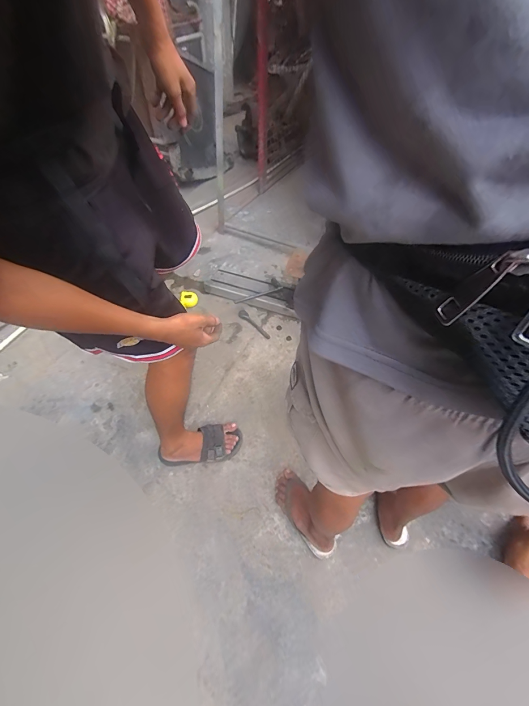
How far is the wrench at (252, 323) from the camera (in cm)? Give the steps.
Edges: (239, 310), (268, 339)
Real size across the view ≈ 18.5 cm
Size in pixels = √((268 − 239)² + (339 − 310)²) = 41 px
Focal length ≈ 330 px
Distance from the camera = focal length × real size ÷ size in pixels = 330 × 18.5 ÷ 41 = 148.9 cm
